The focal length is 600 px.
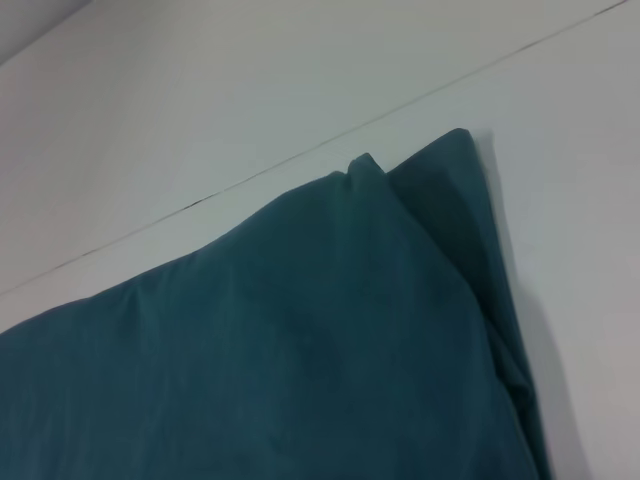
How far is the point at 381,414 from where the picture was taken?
25.4 centimetres

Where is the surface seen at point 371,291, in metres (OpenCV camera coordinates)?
(0.022, 0.023, 0.288)

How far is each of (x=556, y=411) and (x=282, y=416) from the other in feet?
0.39

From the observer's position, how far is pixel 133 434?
341 millimetres

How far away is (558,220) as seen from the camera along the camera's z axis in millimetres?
272

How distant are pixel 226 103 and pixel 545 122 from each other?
28.8cm

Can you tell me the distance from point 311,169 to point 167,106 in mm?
243

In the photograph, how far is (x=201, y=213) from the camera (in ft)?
1.43

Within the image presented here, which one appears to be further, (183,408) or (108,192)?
(108,192)

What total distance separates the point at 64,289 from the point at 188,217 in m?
0.12

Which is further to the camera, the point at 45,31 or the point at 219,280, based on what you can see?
the point at 45,31

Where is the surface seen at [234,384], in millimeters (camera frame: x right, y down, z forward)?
(-47, 73, 313)

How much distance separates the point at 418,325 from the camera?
10.38 inches

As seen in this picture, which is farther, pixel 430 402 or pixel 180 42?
pixel 180 42

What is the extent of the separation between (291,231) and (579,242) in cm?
15.1

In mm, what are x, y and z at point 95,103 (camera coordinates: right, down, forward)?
(-258, -156, 685)

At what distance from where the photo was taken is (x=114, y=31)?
0.80 meters

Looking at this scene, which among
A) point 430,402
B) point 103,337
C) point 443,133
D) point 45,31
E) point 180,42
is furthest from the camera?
point 45,31

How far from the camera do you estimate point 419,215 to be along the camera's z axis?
0.31 metres

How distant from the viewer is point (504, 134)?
0.32 meters

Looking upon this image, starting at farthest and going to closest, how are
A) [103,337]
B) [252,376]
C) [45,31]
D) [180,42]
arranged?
1. [45,31]
2. [180,42]
3. [103,337]
4. [252,376]

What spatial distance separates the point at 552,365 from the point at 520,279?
0.140 ft

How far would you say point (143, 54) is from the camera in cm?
69.1
